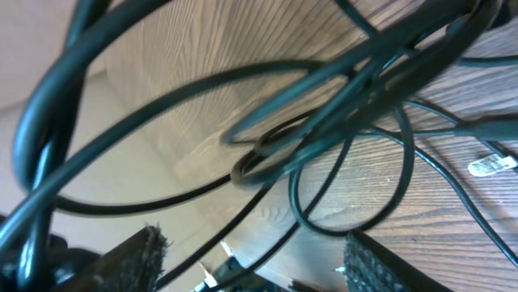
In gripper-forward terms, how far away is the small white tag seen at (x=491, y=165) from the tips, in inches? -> About 2.8 in
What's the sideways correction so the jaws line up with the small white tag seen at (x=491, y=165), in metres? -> Right 0.146 m
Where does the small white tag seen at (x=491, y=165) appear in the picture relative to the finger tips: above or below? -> Above
